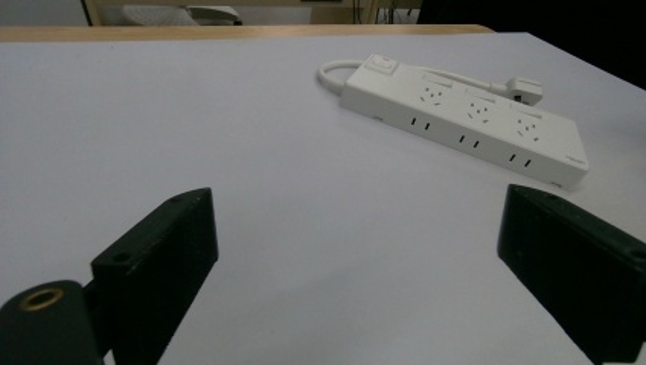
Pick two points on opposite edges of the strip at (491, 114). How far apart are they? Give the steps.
Real size ≈ 24.5 cm
Edge pixels: (344, 60), (584, 149)
Apparent size = √((584 − 344)² + (149 − 60)²) = 256 px
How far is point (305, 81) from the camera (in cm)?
33.7
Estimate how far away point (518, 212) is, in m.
0.089
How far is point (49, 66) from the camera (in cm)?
28.4
